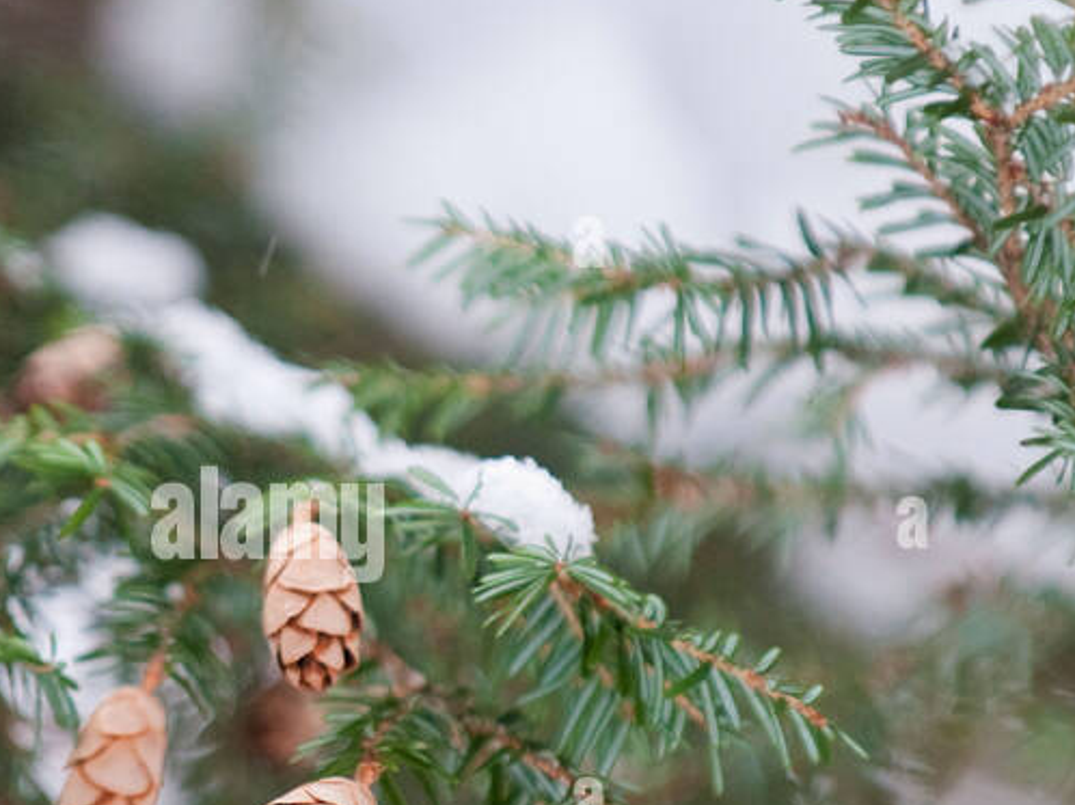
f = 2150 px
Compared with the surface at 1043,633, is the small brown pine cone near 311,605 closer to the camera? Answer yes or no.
Yes
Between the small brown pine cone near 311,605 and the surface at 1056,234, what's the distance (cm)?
9.3 centimetres
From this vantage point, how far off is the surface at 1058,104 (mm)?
235 millimetres
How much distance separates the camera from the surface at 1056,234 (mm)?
237 millimetres
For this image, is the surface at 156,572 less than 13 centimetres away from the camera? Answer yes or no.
No
